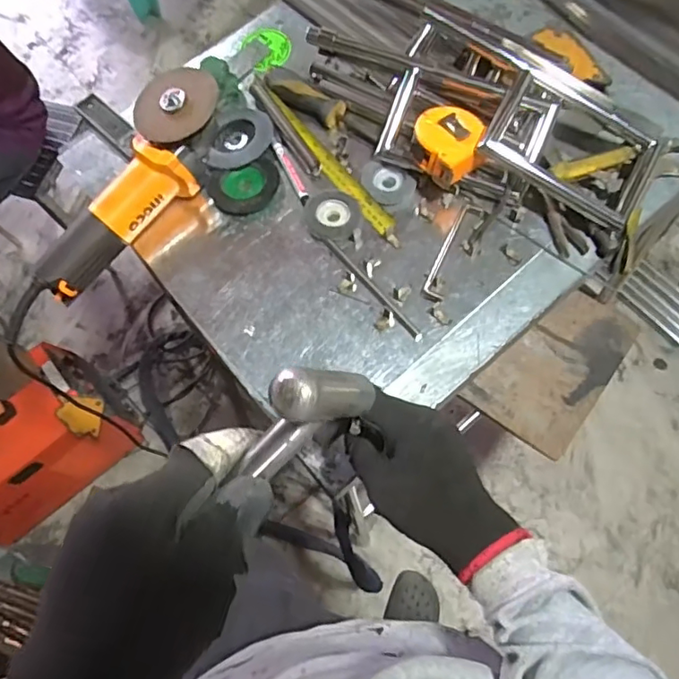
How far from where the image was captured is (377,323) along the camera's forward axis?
1.978 feet

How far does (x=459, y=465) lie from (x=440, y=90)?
0.444 metres

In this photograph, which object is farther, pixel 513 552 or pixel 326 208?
pixel 326 208

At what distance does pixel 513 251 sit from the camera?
62.2 centimetres

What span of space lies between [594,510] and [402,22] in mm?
1169

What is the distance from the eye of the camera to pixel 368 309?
0.610m

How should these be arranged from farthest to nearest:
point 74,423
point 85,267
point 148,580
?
point 74,423, point 85,267, point 148,580

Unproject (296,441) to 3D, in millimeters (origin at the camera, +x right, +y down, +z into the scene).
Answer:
(-22, 52, 292)

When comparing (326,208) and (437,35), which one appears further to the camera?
(437,35)

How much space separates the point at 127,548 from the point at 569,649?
0.269 meters

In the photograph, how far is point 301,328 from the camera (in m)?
0.608

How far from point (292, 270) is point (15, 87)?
941mm

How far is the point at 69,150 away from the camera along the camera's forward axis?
0.720 meters

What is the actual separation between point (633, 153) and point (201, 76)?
477 mm

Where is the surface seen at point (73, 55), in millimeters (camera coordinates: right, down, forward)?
(-968, -1037, 2070)

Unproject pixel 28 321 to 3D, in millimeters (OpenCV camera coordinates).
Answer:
(-898, -53, 1639)

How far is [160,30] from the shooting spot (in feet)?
6.949

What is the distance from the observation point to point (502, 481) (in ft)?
4.604

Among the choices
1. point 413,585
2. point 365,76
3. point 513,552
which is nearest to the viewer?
point 513,552

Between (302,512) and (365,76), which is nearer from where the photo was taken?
(365,76)

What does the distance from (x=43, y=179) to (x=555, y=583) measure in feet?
4.488

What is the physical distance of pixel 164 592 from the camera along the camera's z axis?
10.65 inches

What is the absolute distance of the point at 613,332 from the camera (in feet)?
3.398
